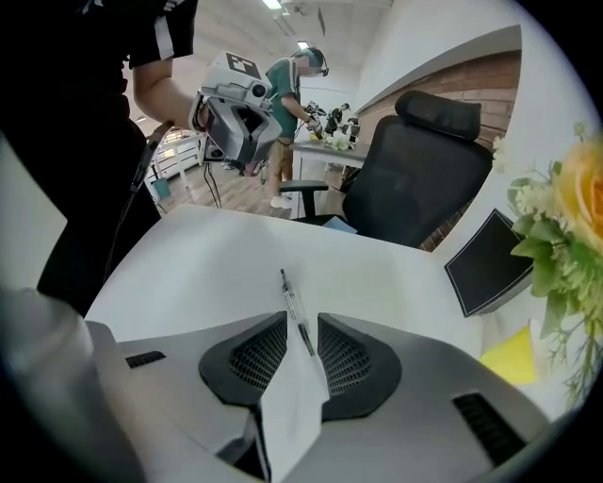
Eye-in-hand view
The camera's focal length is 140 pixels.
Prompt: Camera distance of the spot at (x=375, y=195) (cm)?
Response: 56.6 centimetres.

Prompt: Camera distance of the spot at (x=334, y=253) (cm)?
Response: 18.7 centimetres.

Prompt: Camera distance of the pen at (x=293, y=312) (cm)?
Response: 13.0 centimetres.

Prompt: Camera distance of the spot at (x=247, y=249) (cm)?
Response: 17.9 centimetres.

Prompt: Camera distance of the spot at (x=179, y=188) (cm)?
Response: 181.9 centimetres.

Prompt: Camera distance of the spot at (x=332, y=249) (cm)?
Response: 19.1 centimetres.

